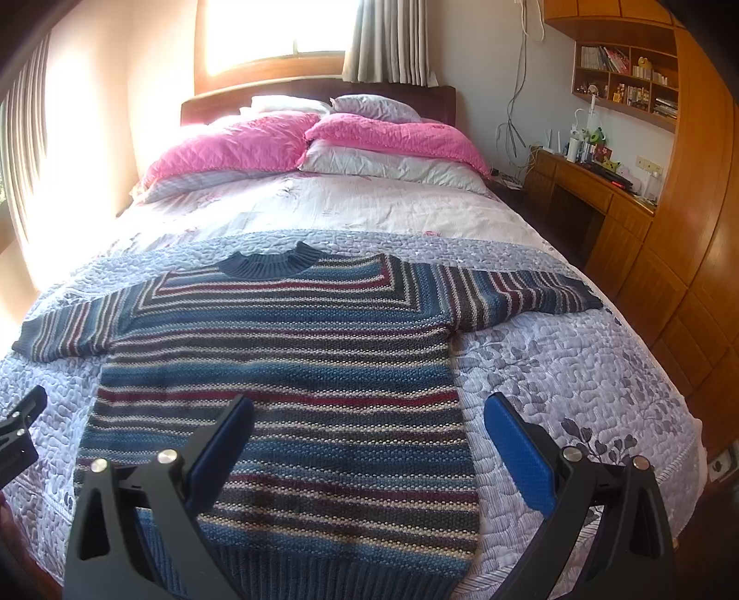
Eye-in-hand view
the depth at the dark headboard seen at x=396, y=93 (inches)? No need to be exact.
approximately 53 inches
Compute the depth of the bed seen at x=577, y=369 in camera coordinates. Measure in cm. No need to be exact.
approximately 32 centimetres
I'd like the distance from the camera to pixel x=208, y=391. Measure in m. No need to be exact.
approximately 0.29 metres
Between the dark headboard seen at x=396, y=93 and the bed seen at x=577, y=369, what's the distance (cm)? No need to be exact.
approximately 178 centimetres
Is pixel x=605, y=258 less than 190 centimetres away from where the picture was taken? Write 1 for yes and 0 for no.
1
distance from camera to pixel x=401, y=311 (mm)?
approximately 410 millimetres
